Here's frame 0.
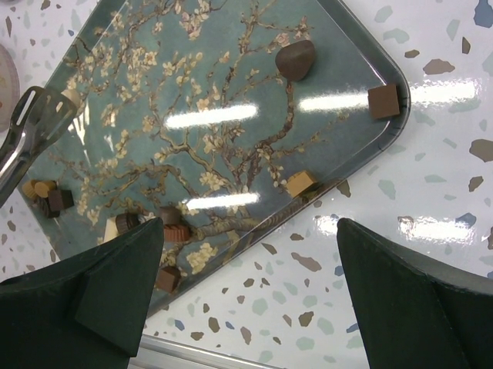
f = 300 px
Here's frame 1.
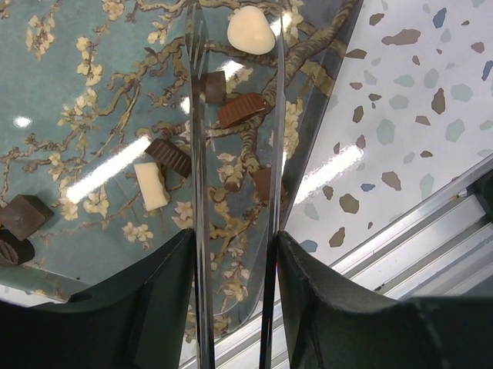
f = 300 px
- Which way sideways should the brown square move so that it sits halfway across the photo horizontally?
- right
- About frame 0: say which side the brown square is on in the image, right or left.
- right
